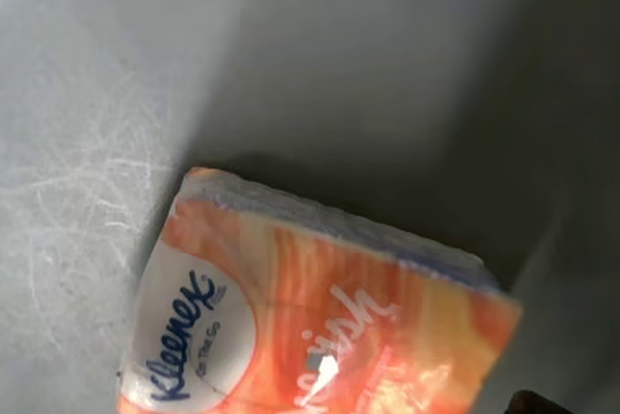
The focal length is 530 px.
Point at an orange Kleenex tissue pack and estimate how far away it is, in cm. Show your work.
Position in the image: (322, 340)
Edges: (140, 285), (476, 397)
Apparent span = sqrt((476 - 140)^2 + (397 - 285)^2) = 354 px
True span: about 7.0 cm
Depth = focal length * true span / apparent span = 530 * 7.0 / 354 = 10.5 cm
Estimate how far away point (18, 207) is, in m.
0.127
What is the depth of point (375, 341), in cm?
10.3
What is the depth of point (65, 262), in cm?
13.1
